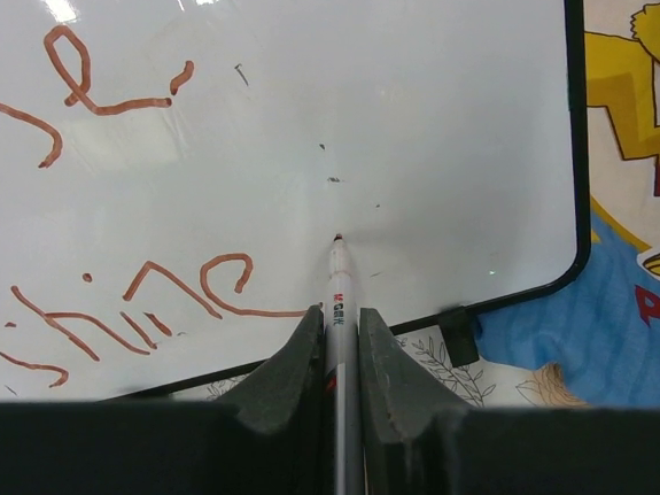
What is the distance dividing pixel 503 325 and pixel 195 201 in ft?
0.445

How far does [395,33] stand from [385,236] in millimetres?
75

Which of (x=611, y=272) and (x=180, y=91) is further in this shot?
(x=611, y=272)

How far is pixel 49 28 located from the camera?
0.529ft

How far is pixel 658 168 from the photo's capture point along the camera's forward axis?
239 millimetres

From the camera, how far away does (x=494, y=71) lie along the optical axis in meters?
0.170

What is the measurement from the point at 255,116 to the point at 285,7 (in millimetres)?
37

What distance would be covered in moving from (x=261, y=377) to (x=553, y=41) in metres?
0.147

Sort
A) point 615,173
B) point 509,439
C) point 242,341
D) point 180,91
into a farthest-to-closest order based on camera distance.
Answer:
point 615,173, point 242,341, point 180,91, point 509,439

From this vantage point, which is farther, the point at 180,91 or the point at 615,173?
the point at 615,173

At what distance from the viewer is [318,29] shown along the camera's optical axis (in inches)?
6.39

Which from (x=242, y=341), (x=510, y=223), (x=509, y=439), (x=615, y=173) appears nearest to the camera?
(x=509, y=439)

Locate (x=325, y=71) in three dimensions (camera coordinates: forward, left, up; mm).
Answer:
(169, 1, 59)

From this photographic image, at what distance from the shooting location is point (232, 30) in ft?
0.532

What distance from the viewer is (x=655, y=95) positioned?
0.829 feet

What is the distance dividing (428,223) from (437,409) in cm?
13.0

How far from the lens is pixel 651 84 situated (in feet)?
0.842

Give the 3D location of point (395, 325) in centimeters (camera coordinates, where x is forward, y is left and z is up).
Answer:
(22.1, -2.9, -3.5)

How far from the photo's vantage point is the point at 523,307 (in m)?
0.212

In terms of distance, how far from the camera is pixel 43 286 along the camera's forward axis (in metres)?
0.209

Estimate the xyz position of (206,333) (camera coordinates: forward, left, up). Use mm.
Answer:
(223, 55, -39)

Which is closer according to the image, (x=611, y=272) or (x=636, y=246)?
(x=611, y=272)

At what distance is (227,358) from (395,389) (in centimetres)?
16.0
